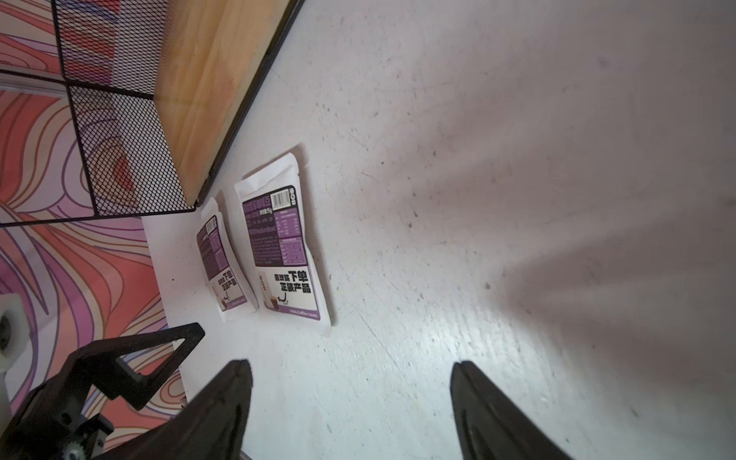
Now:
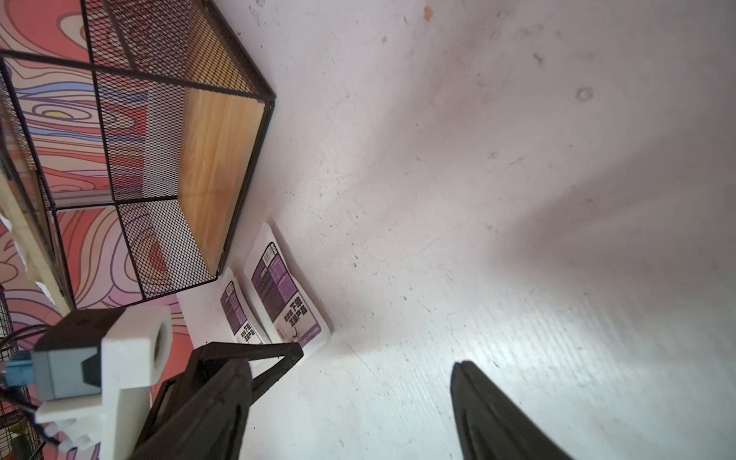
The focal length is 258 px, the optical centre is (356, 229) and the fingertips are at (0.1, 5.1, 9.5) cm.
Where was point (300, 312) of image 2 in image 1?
[301, 287]
